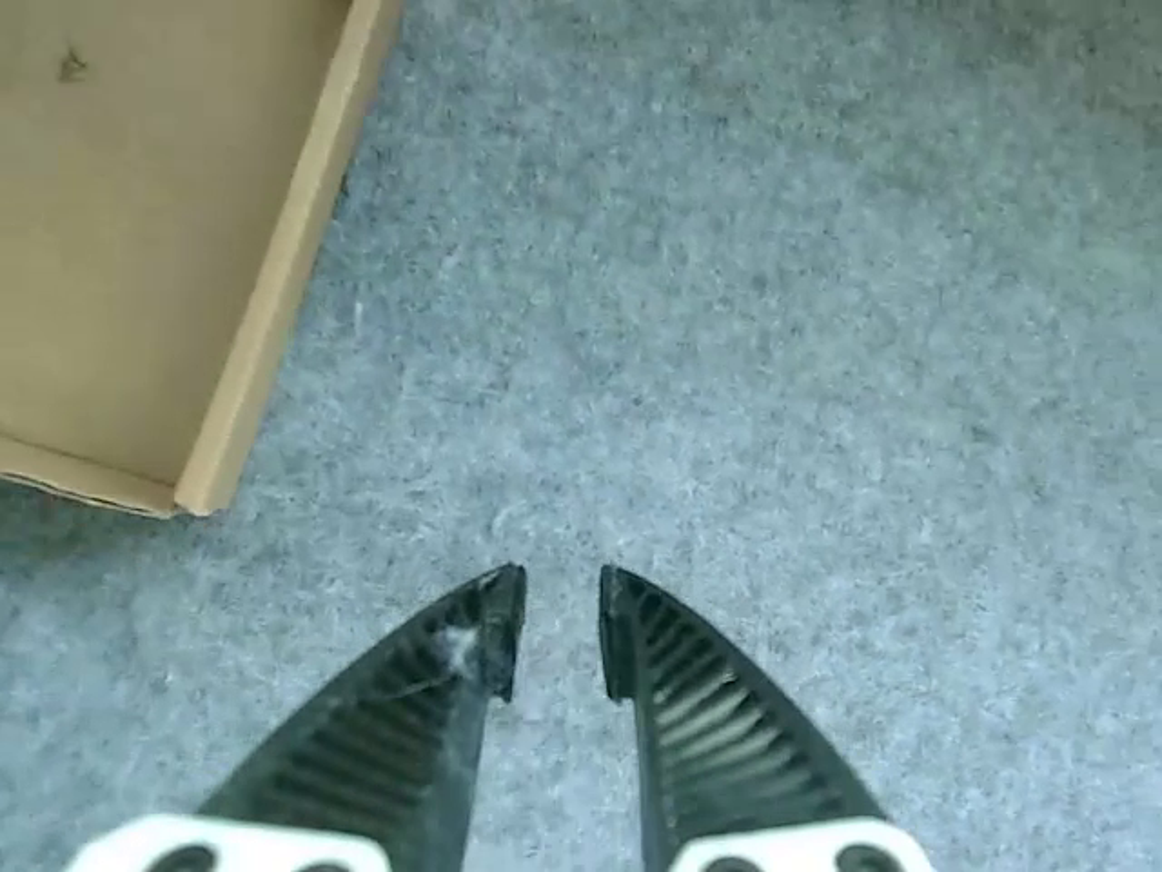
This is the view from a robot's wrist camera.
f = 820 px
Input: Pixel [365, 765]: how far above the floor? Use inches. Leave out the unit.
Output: 5.2
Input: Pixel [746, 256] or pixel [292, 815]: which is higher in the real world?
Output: pixel [292, 815]
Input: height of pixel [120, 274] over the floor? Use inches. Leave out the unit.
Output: 0.0
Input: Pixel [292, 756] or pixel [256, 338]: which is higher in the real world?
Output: pixel [292, 756]
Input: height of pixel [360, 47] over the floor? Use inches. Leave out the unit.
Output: 1.7
